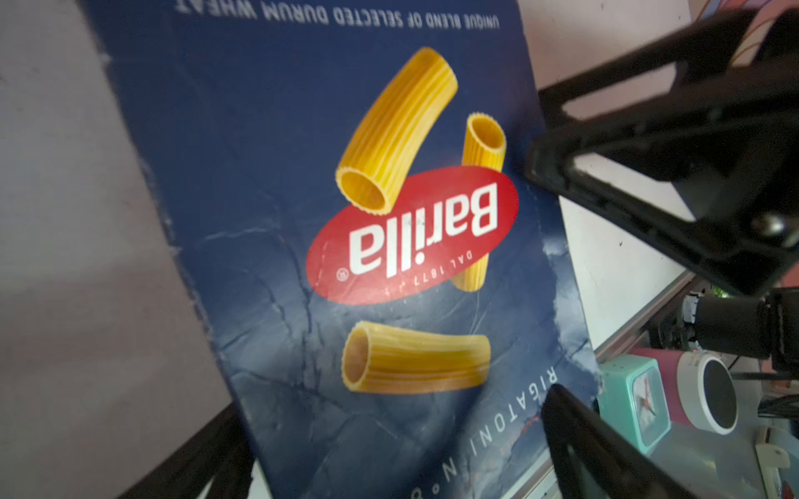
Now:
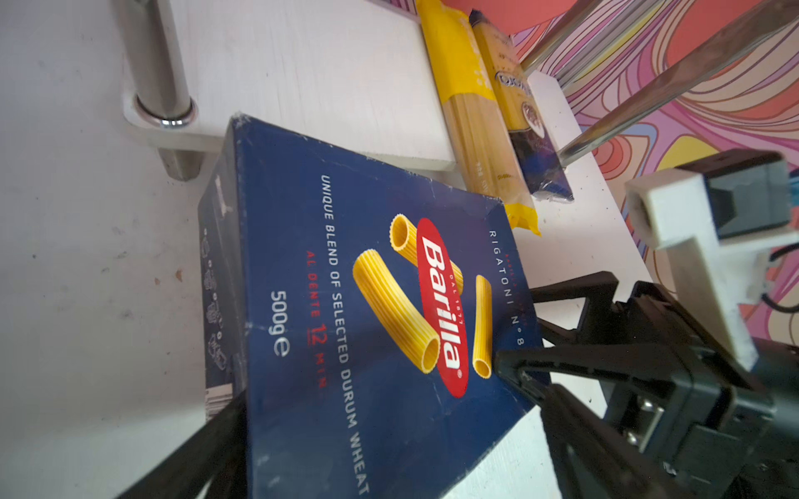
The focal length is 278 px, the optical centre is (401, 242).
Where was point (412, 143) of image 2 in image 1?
out of view
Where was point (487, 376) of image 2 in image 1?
moved
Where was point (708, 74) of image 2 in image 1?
out of view
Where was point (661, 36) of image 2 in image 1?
out of view
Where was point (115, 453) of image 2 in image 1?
out of view
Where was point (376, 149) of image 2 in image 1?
out of view
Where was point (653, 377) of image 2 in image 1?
moved
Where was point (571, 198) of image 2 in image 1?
out of view
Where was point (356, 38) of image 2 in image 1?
out of view
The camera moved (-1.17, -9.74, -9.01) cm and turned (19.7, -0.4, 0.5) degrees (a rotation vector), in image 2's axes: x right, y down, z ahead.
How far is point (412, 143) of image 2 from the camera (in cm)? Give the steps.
Same point in image 1: out of view, so can't triangulate
Depth by eye ≈ 27.6 cm
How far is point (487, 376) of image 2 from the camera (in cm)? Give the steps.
Same point in image 1: it moved, so can't triangulate
Depth by eye ≈ 16.0 cm
